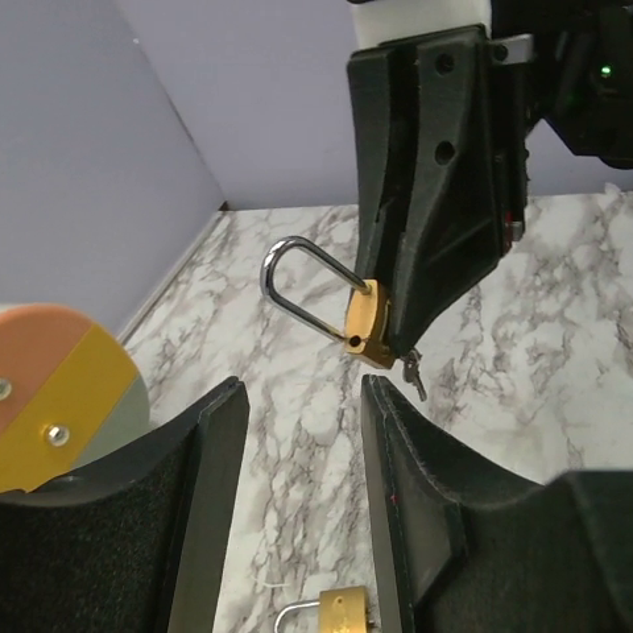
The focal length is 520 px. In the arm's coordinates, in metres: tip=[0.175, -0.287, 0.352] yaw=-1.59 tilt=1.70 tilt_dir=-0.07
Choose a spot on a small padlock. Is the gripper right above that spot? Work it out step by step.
Small padlock: at (342, 607)
Spot straight below the gripper: below the picture
Error right in the picture ~ -0.090 m
Error up in the picture ~ 0.055 m
Picture right, in the arm's axes = (cos(yaw), sin(yaw)) = (cos(-1.59), sin(-1.59)) = (-0.019, -1.000)
Picture up, in the arm's axes = (-sin(yaw), cos(yaw)) = (1.000, -0.019)
Move = error right * picture right + error up * picture up = -0.090 * (-0.019, -1.000) + 0.055 * (1.000, -0.019) = (0.057, 0.089) m
Target = tip + move = (0.175, -0.287) + (0.057, 0.089) = (0.232, -0.198) m
Distance to move = sqrt(0.057**2 + 0.089**2) = 0.106 m
Lined up (within 0.02 m)? 0.106 >= 0.02, so no
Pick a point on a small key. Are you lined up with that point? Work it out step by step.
Small key: at (412, 375)
Spot straight below the gripper: below the picture
Error right in the picture ~ 0.023 m
Error up in the picture ~ 0.068 m
Picture right, in the arm's axes = (cos(yaw), sin(yaw)) = (cos(-1.59), sin(-1.59)) = (-0.019, -1.000)
Picture up, in the arm's axes = (-sin(yaw), cos(yaw)) = (1.000, -0.019)
Move = error right * picture right + error up * picture up = 0.023 * (-0.019, -1.000) + 0.068 * (1.000, -0.019) = (0.068, -0.024) m
Target = tip + move = (0.175, -0.287) + (0.068, -0.024) = (0.243, -0.311) m
Distance to move = sqrt(0.068**2 + (-0.024)**2) = 0.072 m
Lined up (within 0.02 m)? 0.072 >= 0.02, so no
